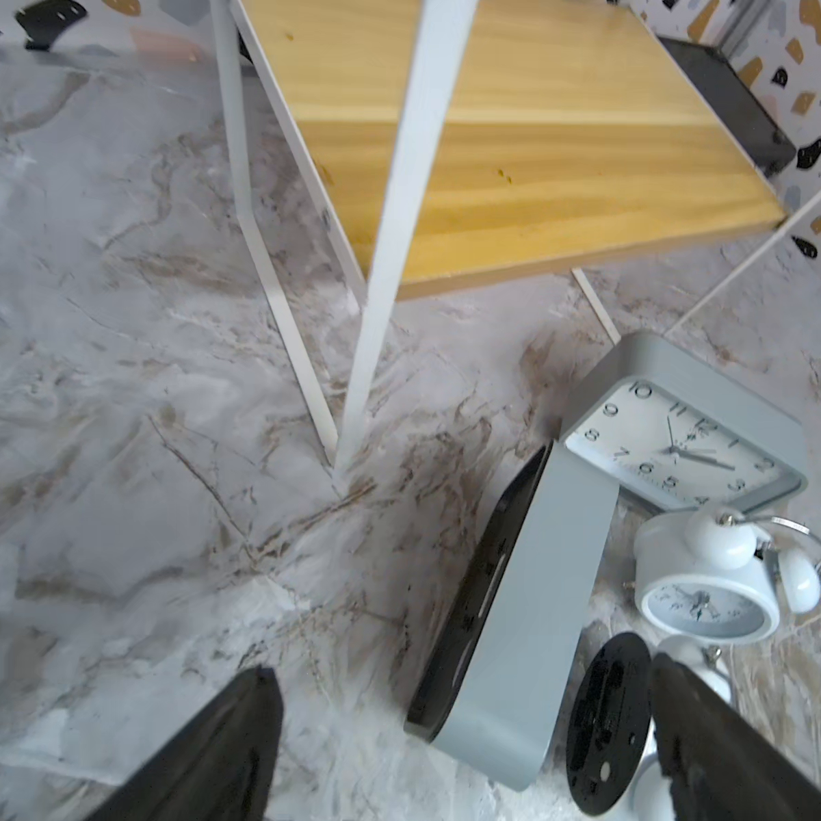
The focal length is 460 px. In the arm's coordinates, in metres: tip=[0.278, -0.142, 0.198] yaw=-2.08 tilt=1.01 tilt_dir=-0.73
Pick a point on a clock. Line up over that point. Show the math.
Clock: at (689, 440)
Where the gripper would land: (351, 692)
Gap right in the image: about 0.198 m
Gap up in the image: about 0.139 m
Image right, in the arm's axes = (cos(yaw), sin(yaw)) = (cos(-2.08), sin(-2.08)) = (-0.487, -0.873)
Image up, in the arm's axes = (-sin(yaw), cos(yaw)) = (0.873, -0.487)
Move = gap right * image right + gap up * image up = 0.198 * (-0.487, -0.873) + 0.139 * (0.873, -0.487) = (0.025, -0.241) m
Target = tip + move = (0.278, -0.142) + (0.025, -0.241) = (0.303, -0.383) m
Length of the move = sqrt(0.025^2 + (-0.241)^2) = 0.242 m
Already lined up (within 0.02 m)? 0.242 >= 0.02, so no
